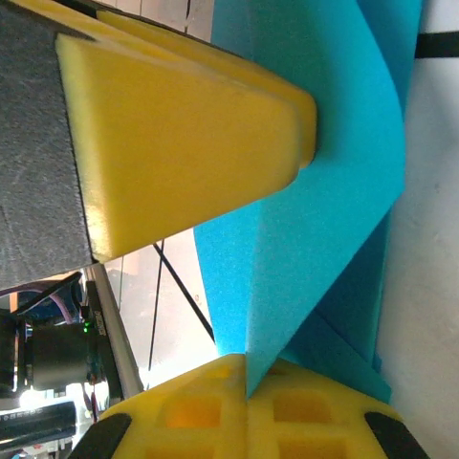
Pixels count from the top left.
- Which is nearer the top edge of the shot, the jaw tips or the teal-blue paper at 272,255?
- The teal-blue paper at 272,255 is nearer the top of the shot than the jaw tips.
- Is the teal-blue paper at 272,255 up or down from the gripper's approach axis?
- The gripper should go up.
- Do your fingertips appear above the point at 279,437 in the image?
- Yes.
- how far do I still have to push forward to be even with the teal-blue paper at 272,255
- 0.8 cm more.
